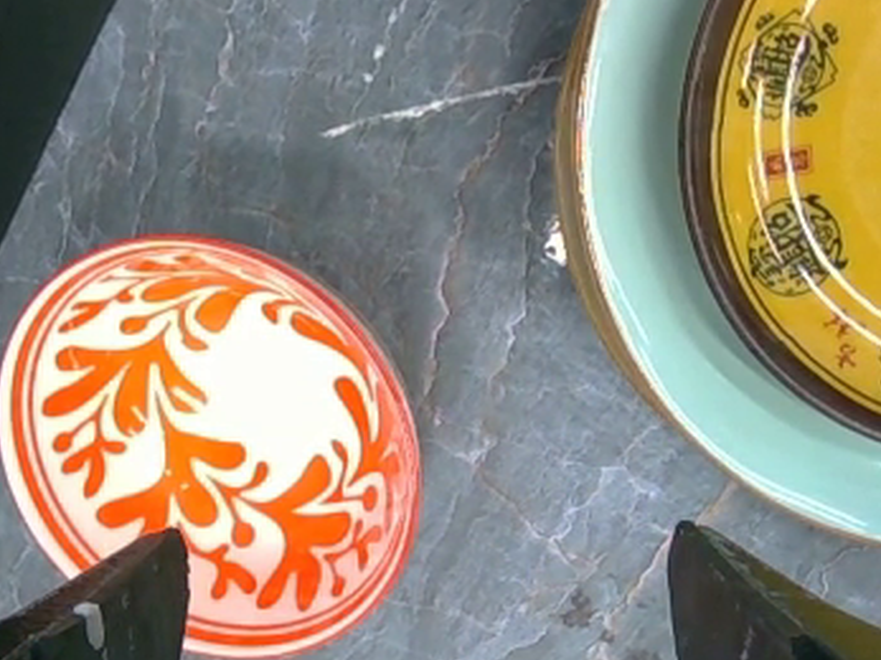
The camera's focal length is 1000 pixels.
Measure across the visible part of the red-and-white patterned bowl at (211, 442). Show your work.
True size: about 11.4 cm
Edge pixels: (18, 321), (404, 560)
Size in pixels = sqrt((404 - 18)^2 + (560 - 321)^2) = 454 px
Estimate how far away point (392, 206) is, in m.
0.278
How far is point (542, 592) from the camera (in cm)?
31.1
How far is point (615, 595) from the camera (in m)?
0.305
